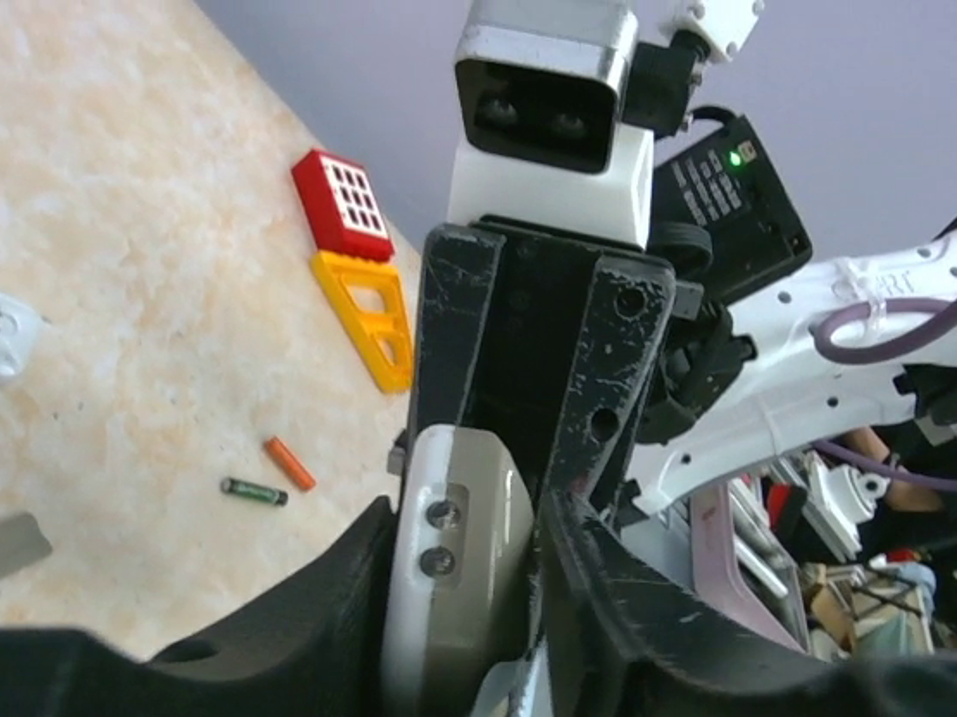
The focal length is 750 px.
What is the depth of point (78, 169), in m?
0.482
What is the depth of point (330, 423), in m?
0.559
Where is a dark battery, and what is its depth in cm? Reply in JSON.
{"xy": [237, 486], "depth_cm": 46.1}
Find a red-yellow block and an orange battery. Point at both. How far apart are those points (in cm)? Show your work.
Red-yellow block: pixel (378, 328), depth ≈ 63.9 cm
Orange battery: pixel (276, 448), depth ≈ 49.9 cm
Gap in the image plane ≈ 10.8 cm
Depth gap = 63.9 - 49.9 = 14.0 cm
Distance = sqrt(gap in the image plane^2 + depth gap^2) = sqrt(10.8^2 + 14.0^2) = 17.7 cm
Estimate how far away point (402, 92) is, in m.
0.728
